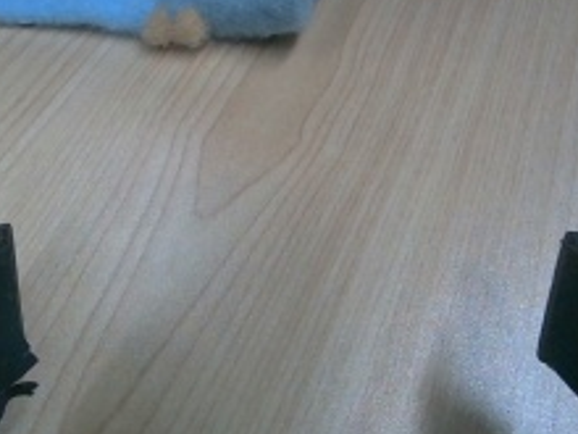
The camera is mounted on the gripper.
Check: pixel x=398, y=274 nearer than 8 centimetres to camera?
No

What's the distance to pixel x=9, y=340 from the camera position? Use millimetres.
About 78 millimetres

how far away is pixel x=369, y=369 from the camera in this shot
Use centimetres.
About 11.4 centimetres

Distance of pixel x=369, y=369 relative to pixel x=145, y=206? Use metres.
About 0.062 metres

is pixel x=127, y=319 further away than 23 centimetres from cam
No

